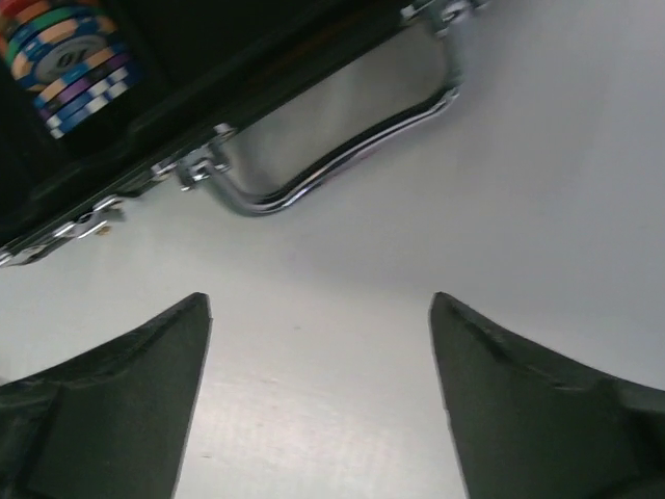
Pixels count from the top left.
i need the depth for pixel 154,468 0.098 m
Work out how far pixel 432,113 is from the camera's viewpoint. 0.181 m
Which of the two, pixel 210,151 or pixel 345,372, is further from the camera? pixel 345,372
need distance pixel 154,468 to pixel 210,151 0.107 m
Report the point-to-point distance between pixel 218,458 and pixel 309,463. 0.042 m
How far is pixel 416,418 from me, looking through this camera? 0.198 m
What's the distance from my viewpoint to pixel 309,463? 0.203 m
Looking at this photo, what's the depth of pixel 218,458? 0.205 m
